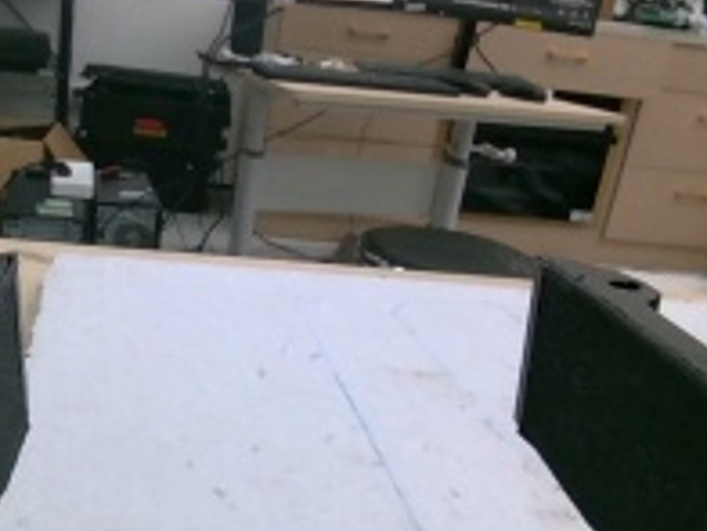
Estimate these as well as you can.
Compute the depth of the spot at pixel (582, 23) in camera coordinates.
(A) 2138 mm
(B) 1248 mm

(A)

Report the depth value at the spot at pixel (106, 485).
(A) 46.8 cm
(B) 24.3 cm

(B)

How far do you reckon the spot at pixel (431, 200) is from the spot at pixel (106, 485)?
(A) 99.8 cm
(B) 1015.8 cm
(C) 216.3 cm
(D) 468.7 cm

(C)

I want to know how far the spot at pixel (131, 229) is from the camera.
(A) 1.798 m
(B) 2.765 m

(A)

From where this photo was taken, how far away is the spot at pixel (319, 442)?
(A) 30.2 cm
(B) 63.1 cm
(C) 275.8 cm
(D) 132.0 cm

(A)

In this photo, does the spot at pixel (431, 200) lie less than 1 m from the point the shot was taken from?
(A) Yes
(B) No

(B)

